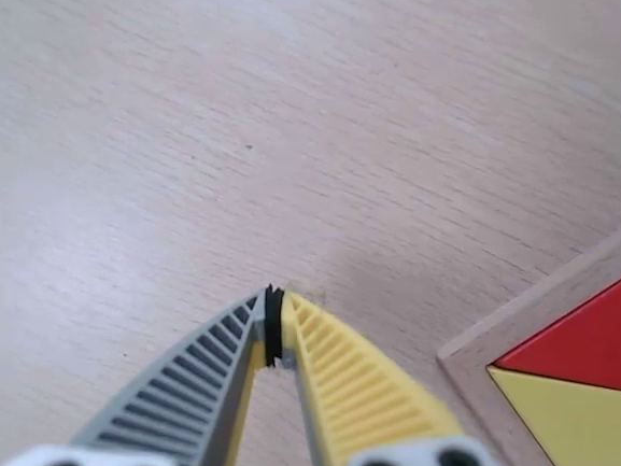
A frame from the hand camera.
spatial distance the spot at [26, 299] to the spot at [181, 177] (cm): 6.4
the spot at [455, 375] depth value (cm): 15.7
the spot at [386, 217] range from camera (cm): 15.5
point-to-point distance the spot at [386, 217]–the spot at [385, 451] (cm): 8.9
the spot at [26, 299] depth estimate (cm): 15.7
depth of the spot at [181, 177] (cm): 15.4
